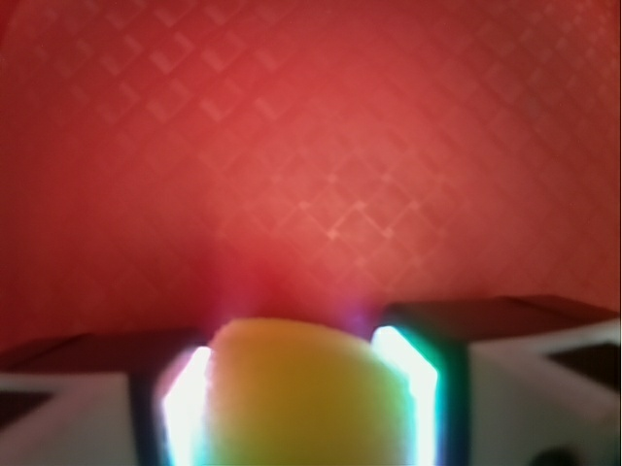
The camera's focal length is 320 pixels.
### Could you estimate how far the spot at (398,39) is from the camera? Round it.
About 8 cm

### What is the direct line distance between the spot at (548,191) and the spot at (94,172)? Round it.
About 12 cm

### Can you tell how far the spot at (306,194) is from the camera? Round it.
About 8 cm

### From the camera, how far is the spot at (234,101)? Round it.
About 8 cm

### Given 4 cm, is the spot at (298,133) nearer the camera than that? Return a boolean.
False

